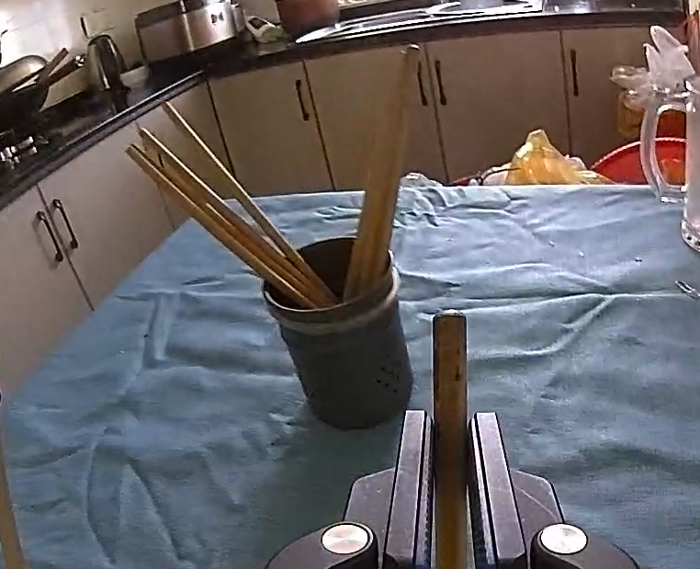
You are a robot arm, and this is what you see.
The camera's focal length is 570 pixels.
point (103,176) z distance from camera - 133.5 cm
camera depth of the dark round utensil holder at pixel (351,350) - 32.9 cm
depth diff point (61,154) - point (242,358) - 74.0 cm
